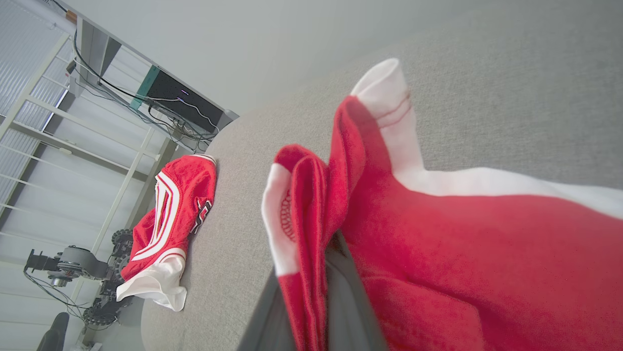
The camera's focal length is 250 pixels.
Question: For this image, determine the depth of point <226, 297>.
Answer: Roughly 265 millimetres from the viewpoint.

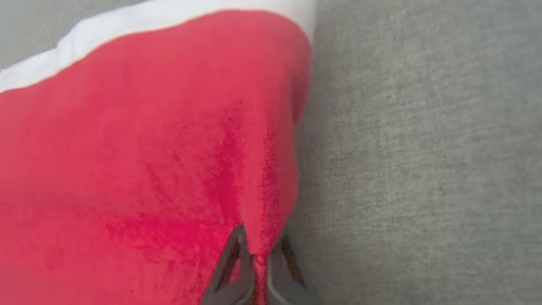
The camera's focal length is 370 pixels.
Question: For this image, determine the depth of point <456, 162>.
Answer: Roughly 98 millimetres from the viewpoint.

